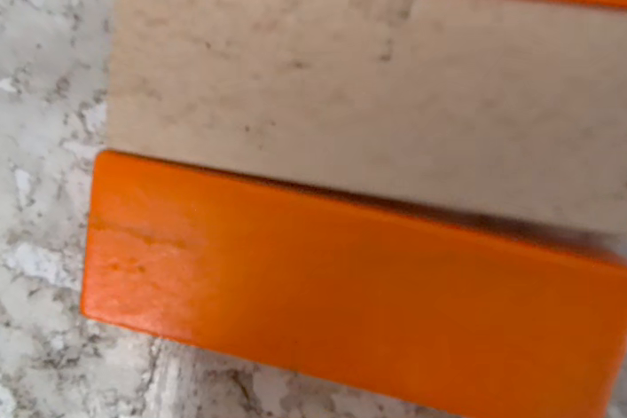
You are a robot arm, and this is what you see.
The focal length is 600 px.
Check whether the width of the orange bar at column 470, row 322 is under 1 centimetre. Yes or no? No.
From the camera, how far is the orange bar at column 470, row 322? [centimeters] 9.4 centimetres.
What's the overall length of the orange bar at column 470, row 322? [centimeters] 8.7 centimetres.
